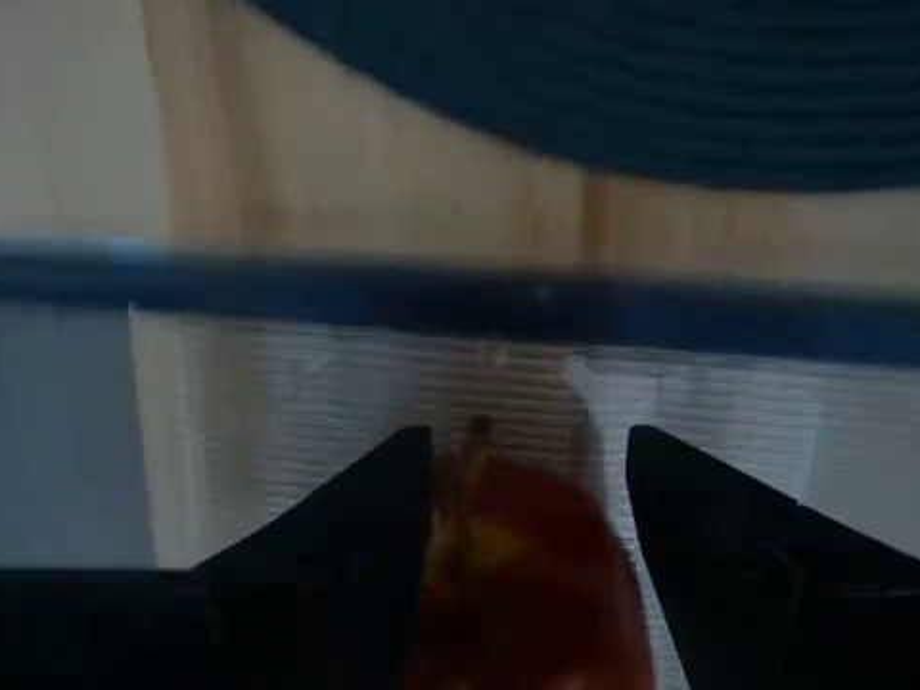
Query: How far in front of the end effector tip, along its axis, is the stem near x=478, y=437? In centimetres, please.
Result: 4.0 centimetres.
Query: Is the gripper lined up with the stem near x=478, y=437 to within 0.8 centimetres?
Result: Nope.
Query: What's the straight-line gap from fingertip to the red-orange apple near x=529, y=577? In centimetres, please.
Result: 2.4 centimetres.
